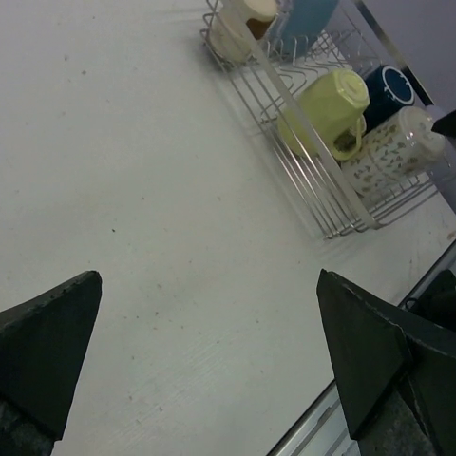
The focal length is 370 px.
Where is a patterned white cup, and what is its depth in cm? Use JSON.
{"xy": [402, 146], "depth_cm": 48.7}
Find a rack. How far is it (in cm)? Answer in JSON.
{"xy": [264, 102], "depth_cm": 59.2}
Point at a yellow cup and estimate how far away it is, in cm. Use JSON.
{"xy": [334, 102], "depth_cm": 45.8}
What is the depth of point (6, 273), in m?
0.34
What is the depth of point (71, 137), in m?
0.42
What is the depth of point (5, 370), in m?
0.09
